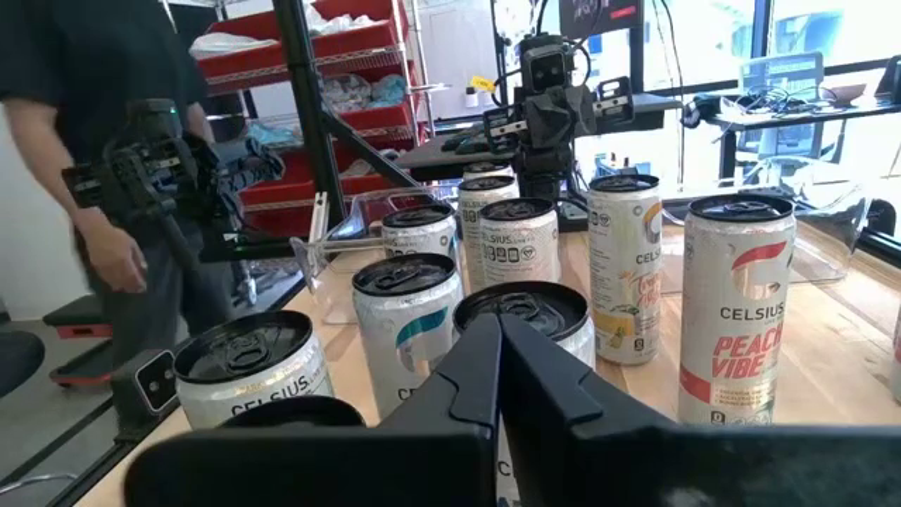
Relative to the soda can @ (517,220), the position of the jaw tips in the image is lower.
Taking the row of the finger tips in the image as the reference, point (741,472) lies below it.
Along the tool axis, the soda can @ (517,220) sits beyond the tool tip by 204 mm.
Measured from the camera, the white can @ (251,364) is 176 mm away.
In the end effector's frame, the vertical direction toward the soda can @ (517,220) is down.
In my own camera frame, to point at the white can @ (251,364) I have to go down.
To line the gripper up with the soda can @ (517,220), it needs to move 29 mm right.
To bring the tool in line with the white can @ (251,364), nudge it left.
